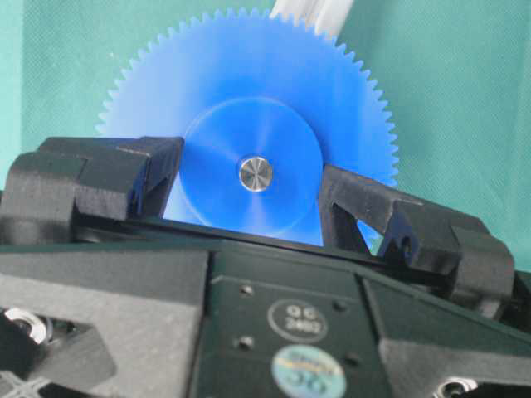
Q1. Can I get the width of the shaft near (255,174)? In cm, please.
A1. It measures about 1.1 centimeters.

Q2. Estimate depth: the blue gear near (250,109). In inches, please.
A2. It's roughly 7.0 inches from the lens.

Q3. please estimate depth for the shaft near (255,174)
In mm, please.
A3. About 181 millimeters from the camera.

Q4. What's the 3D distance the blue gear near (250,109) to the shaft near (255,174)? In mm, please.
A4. 22 millimeters

